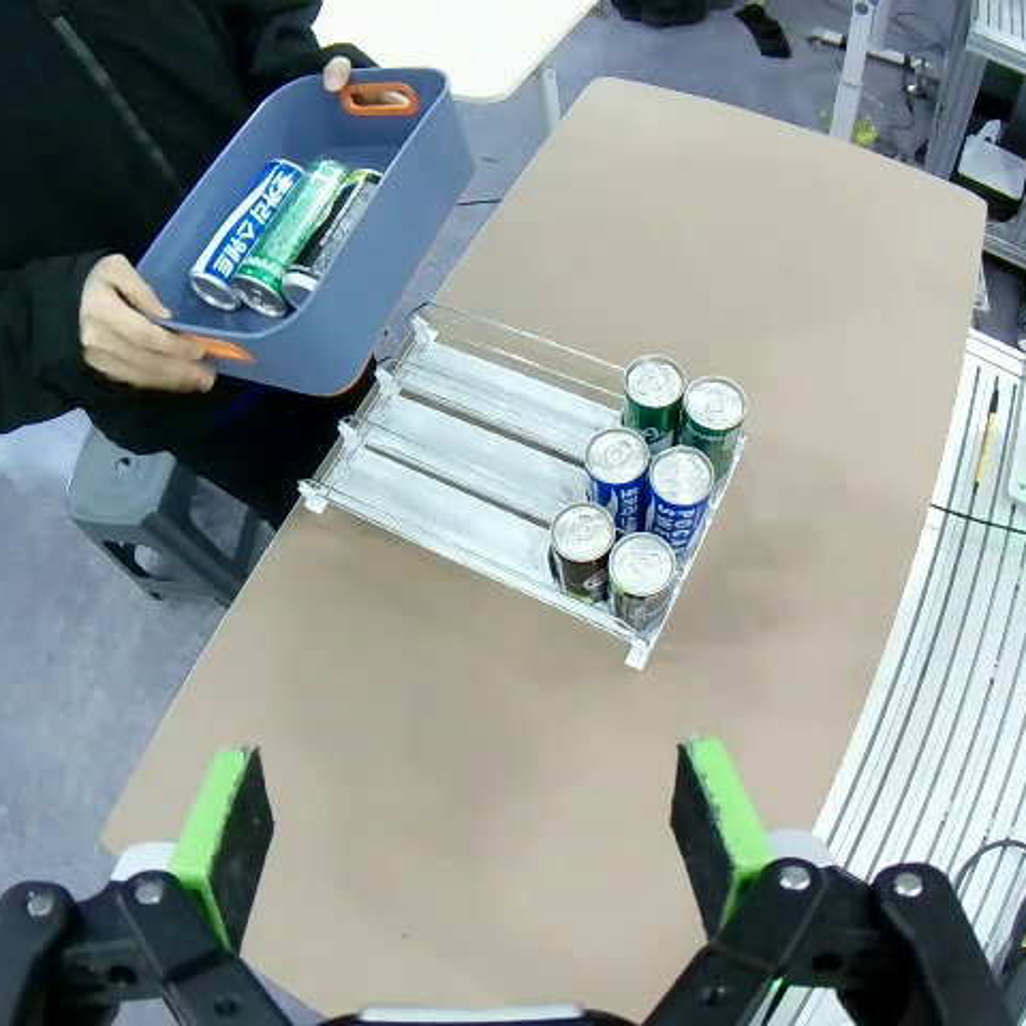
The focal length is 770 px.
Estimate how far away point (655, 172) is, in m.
0.899
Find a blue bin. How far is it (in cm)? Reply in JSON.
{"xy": [311, 351], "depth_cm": 54.6}
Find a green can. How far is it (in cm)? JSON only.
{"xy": [259, 278], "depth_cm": 56.6}
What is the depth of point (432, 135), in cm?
57.1
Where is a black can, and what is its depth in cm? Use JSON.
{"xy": [582, 529], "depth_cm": 60.2}
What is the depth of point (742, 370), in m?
0.769
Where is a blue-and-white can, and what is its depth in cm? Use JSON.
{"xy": [216, 268], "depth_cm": 58.2}
